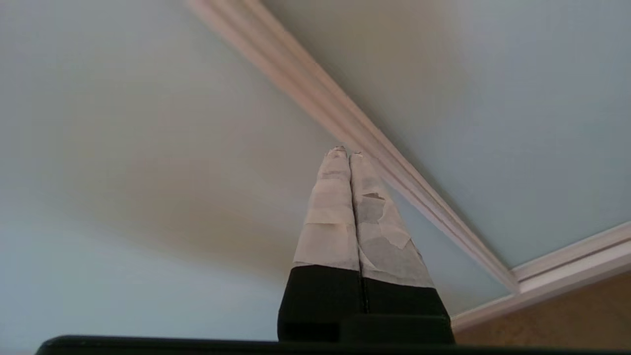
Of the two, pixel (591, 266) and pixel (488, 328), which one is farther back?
Pixel (488, 328).
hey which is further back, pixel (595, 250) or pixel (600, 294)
Pixel (600, 294).
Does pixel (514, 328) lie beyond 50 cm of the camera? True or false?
True.
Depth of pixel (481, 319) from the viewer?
70.1 cm.
